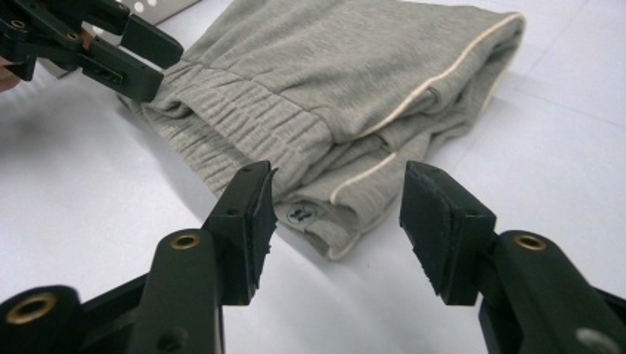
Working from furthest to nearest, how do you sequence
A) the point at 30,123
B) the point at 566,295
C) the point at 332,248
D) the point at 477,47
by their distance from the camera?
the point at 30,123 → the point at 477,47 → the point at 332,248 → the point at 566,295

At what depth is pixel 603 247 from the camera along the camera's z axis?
150 mm

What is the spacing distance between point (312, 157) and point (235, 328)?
0.090 m

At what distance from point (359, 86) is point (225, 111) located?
0.251 feet

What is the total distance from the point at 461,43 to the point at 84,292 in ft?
0.811

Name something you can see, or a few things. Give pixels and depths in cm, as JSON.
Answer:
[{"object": "small round label", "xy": [300, 214], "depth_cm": 16.9}]

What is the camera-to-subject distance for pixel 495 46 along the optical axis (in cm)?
17.8

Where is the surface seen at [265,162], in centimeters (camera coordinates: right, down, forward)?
(-1.6, -0.5, 10.8)

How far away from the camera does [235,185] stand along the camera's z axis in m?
0.090

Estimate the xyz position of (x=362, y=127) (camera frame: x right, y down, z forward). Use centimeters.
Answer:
(2.7, -2.6, 17.2)

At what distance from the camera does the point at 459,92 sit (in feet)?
0.628

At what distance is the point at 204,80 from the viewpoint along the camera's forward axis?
0.198 metres

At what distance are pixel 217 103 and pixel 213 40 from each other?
0.268 ft

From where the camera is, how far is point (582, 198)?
16.6 cm

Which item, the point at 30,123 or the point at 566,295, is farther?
the point at 30,123

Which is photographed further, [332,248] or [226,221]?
[332,248]

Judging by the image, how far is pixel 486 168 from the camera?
18.4cm

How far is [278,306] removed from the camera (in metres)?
0.154
